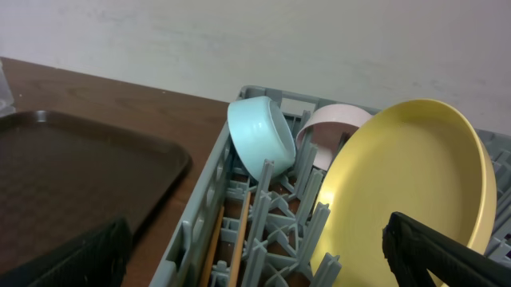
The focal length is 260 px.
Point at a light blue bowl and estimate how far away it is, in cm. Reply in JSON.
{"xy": [261, 135], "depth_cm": 29.8}
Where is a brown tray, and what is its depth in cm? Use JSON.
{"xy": [89, 172], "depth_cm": 34.2}
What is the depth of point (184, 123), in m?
0.493
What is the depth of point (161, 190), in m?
0.333
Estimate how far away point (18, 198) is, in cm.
28.9
